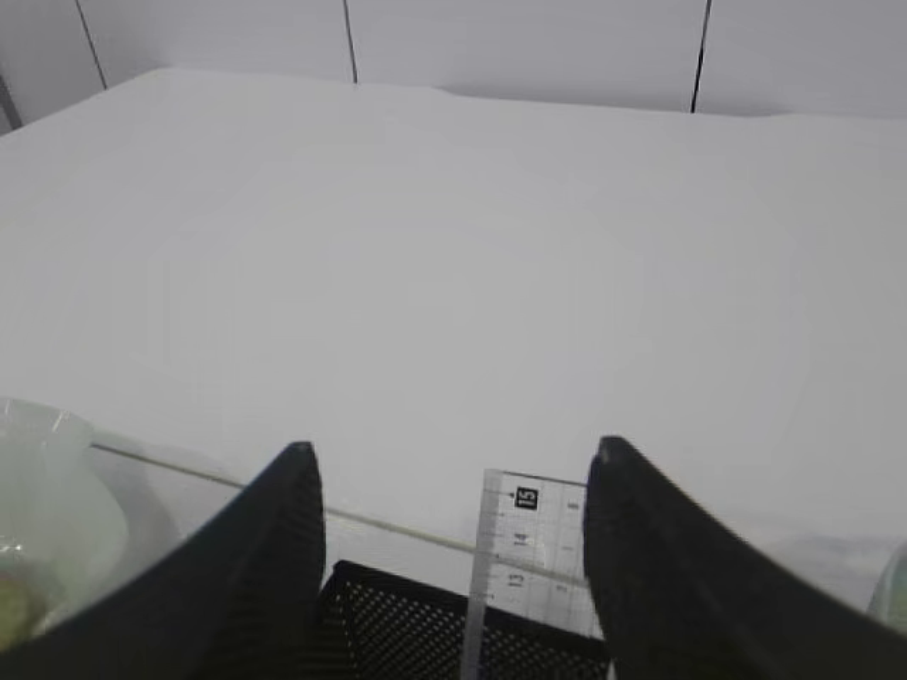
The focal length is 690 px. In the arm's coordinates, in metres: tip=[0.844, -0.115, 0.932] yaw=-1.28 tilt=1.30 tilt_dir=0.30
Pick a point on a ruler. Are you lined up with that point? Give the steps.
Ruler: at (527, 553)
Going straight down, the gripper lands at: (461, 639)
Offset right in the image ≈ 0.016 m
Offset up in the image ≈ 0.010 m
Image right, in the arm's axes = (cos(yaw), sin(yaw)) = (cos(-1.28), sin(-1.28)) = (0.287, -0.958)
Image up, in the arm's axes = (-sin(yaw), cos(yaw)) = (0.958, 0.287)
Move = offset right · image right + offset up · image up = 0.016 · (0.287, -0.958) + 0.010 · (0.958, 0.287) = (0.014, -0.012) m
Target = tip + move = (0.844, -0.115) + (0.014, -0.012) = (0.858, -0.127) m
Length of the move = √(0.014² + (-0.012)²) = 0.018 m
Lined up (within 0.02 m)? 0.018 < 0.02, so yes
